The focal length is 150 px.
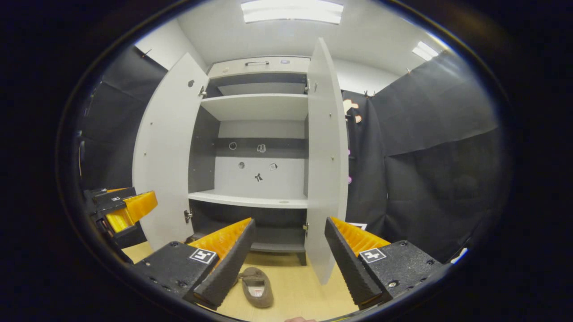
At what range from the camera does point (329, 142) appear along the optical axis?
0.824ft

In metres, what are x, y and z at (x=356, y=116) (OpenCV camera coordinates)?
(0.575, -0.460, 1.030)

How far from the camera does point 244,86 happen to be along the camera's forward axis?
0.608 m

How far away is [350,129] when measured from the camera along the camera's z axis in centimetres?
101.5

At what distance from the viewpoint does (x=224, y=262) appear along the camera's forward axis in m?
0.064

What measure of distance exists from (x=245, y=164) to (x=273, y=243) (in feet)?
1.519

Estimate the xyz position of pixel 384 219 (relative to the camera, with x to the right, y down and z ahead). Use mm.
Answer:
(853, 547, 945)

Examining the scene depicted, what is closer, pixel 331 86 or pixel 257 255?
pixel 331 86

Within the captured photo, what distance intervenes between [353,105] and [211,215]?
1386 mm

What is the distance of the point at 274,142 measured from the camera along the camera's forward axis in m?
0.739

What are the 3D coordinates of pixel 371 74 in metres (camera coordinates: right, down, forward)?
(1.063, -1.299, 1.208)

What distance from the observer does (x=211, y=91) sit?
1.778ft

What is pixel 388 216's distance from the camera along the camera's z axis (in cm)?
90.7

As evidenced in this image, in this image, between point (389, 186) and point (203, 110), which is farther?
point (389, 186)

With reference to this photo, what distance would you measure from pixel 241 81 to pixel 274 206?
25.75 inches

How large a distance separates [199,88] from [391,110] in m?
1.298

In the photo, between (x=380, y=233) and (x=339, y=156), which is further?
(x=380, y=233)

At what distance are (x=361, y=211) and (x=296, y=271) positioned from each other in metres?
0.810

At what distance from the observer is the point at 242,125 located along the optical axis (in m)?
0.742

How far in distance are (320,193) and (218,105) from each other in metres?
0.583

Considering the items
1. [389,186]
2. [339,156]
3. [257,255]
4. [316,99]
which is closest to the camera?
[339,156]

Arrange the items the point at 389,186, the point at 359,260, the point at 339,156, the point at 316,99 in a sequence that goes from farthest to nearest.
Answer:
the point at 389,186
the point at 316,99
the point at 339,156
the point at 359,260

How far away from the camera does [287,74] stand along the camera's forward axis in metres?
0.521
